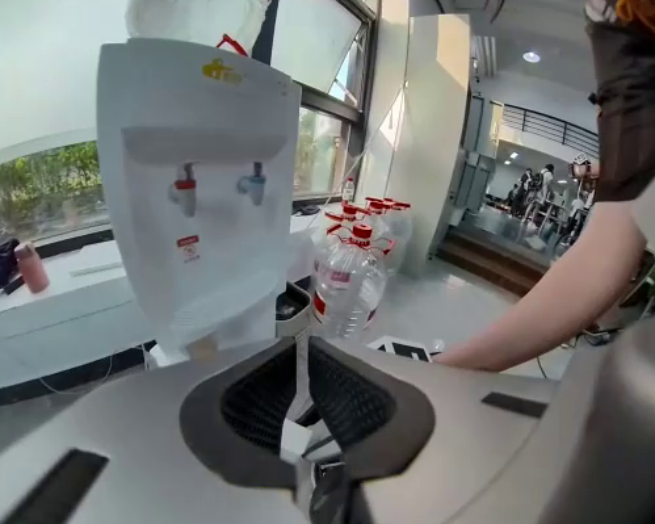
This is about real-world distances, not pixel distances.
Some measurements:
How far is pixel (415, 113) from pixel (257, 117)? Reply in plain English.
I get 1312 millimetres.
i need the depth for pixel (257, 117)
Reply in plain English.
Its depth is about 229 millimetres.
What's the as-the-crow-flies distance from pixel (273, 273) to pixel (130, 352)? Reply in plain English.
That's roughly 702 millimetres.
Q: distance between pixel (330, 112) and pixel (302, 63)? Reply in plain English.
Close to 344 millimetres.
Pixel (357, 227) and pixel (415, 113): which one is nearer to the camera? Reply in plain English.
The nearer one is pixel (357, 227).
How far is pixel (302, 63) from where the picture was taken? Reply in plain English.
811 millimetres.
